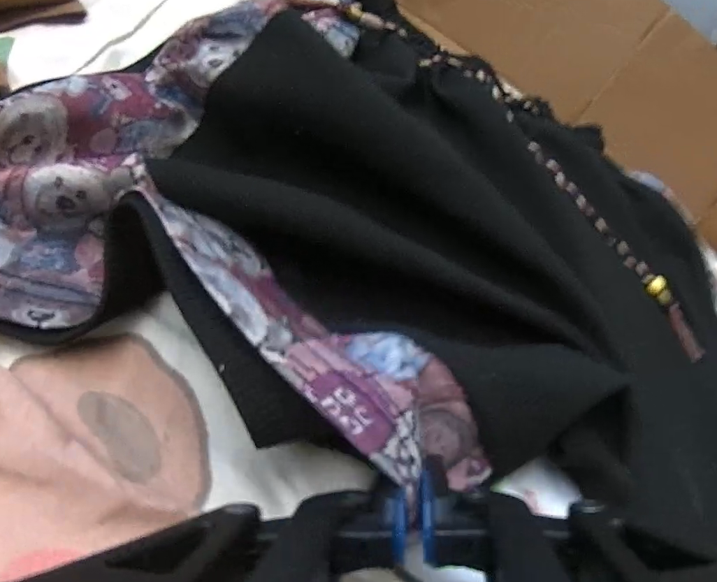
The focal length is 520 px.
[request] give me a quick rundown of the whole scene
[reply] A black garment with cartoon-print fabric in purples and blues is bunched up on a light printed sheet. A braided cord with a tassel lies across it, and there's brown cardboard at the upper right. The gripper is at the bottom edge, right at a strip of the printed fabric.
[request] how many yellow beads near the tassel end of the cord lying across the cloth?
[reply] one
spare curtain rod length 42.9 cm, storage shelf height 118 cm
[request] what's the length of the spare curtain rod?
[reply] The spare curtain rod is 42.9 cm long.
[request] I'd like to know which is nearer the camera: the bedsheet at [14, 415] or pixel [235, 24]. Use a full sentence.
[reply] Comparing the bedsheet at [14, 415] with pixel [235, 24], the nearer to the camera is the bedsheet at [14, 415].
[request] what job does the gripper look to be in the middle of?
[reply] handling a garment, maybe folding it
